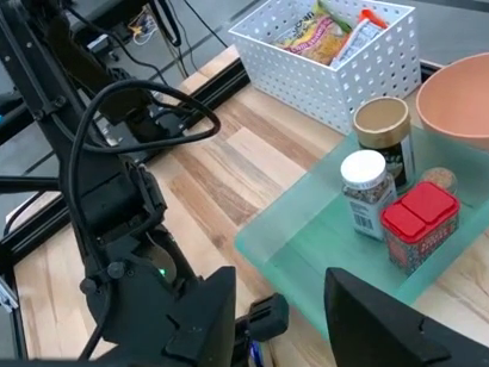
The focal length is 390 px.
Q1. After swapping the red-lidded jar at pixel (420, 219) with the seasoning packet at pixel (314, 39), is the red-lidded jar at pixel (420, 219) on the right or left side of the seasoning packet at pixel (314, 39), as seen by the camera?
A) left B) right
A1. A)

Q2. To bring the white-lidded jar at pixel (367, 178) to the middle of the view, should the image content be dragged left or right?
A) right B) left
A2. B)

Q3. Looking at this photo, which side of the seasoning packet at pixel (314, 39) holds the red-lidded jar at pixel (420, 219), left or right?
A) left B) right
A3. B)

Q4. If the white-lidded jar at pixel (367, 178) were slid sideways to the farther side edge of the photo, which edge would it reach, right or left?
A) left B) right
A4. A)

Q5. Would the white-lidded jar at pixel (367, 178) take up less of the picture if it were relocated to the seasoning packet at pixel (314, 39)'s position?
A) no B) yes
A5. B)

